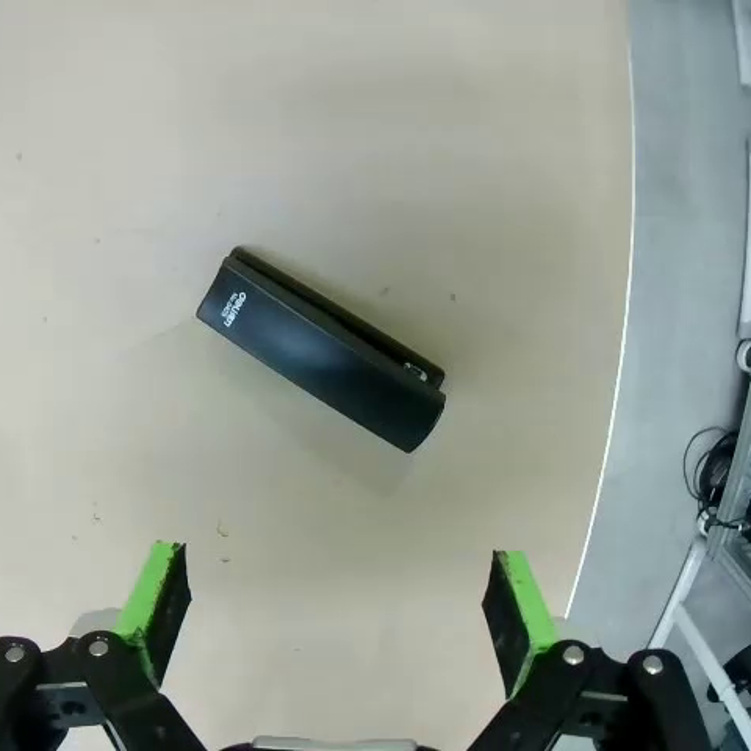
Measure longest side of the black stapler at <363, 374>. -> 0.110 m.
